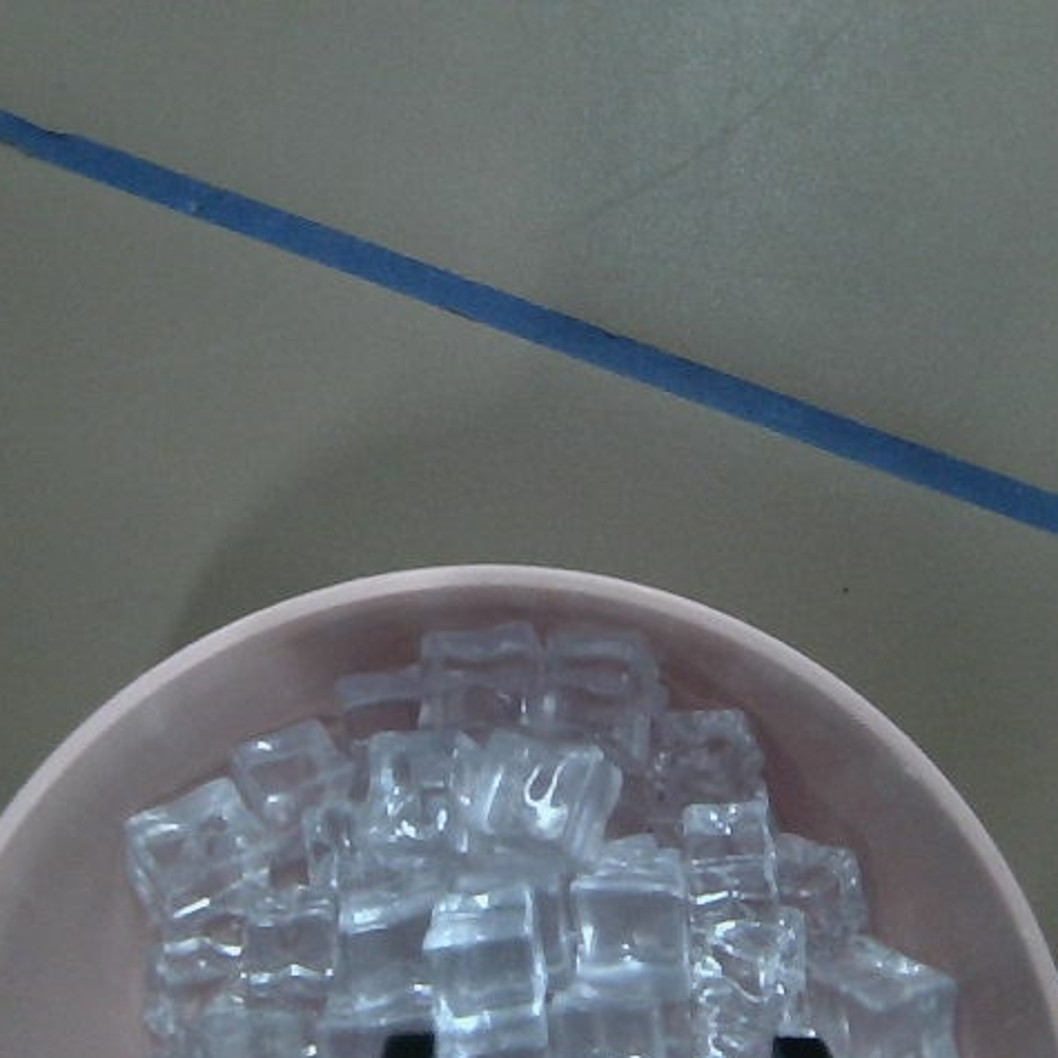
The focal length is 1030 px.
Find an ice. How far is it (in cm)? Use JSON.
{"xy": [880, 1007], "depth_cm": 20.3}
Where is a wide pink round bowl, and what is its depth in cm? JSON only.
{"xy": [30, 981], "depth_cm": 20.1}
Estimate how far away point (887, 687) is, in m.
0.272
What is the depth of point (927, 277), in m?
0.277
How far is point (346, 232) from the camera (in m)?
0.280
